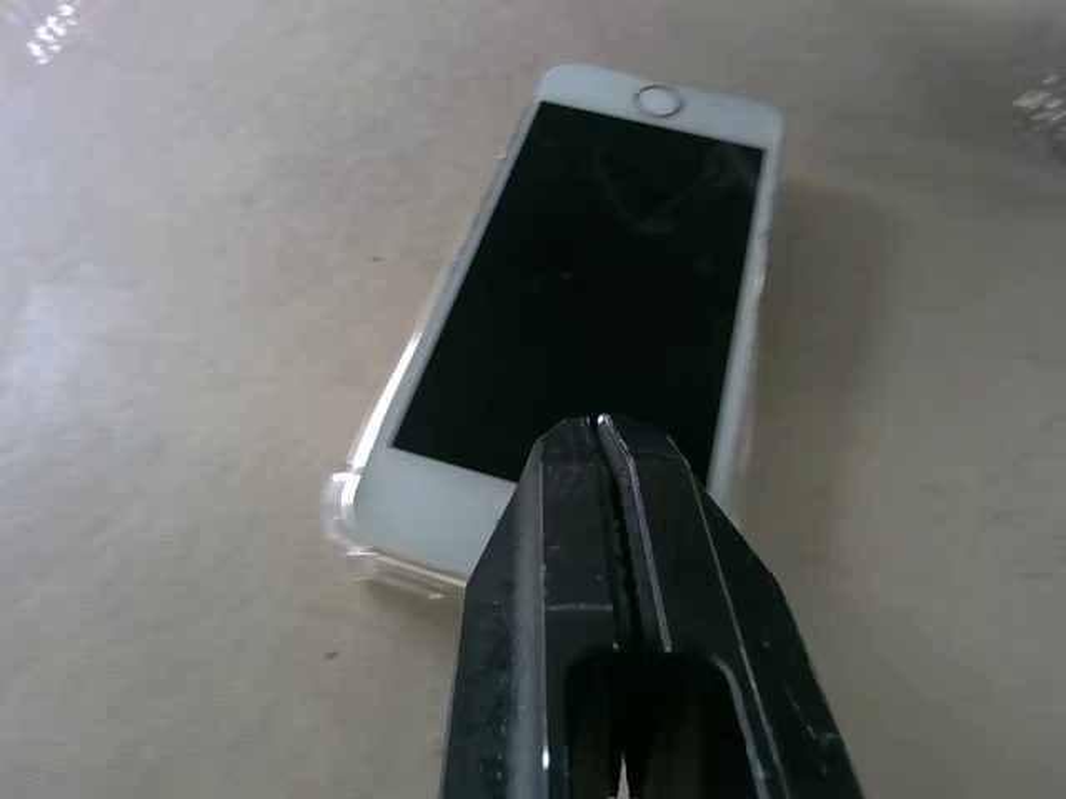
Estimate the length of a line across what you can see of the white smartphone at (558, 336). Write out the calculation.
Actual size ≈ 5.7 cm
Endpoints: (433, 309), (749, 379)
Apparent size = sqrt((749 - 433)^2 + (379 - 309)^2) = 324 px
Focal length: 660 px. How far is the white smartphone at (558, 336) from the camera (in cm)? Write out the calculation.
Distance from the camera = focal length * actual size / apparent size = 660 * 5.7 / 324 = 11.6 cm
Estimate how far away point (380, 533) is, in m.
0.099
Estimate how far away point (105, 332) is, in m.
0.130
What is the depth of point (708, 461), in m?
0.106
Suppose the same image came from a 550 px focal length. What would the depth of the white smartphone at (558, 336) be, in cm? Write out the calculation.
Distance from the camera = focal length * actual size / apparent size = 550 * 5.7 / 324 = 9.7 cm
